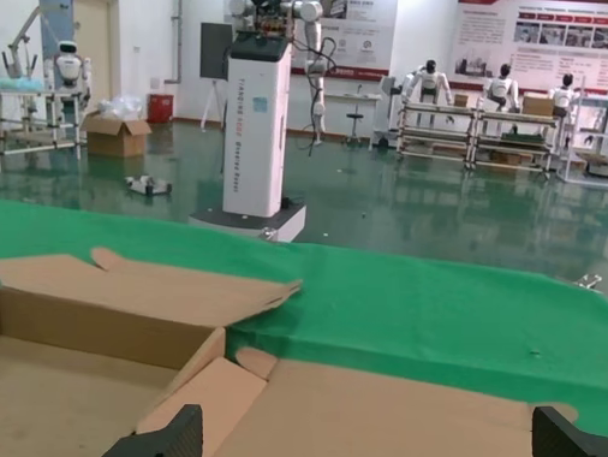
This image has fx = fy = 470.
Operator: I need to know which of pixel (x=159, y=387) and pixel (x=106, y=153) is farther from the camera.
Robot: pixel (x=106, y=153)
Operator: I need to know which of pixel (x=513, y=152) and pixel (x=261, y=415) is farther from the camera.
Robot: pixel (x=513, y=152)
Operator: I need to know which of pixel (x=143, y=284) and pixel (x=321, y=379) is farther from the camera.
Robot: pixel (x=143, y=284)
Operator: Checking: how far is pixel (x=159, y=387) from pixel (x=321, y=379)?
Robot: 14.9 centimeters
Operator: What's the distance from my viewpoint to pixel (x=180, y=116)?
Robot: 745.9 centimeters
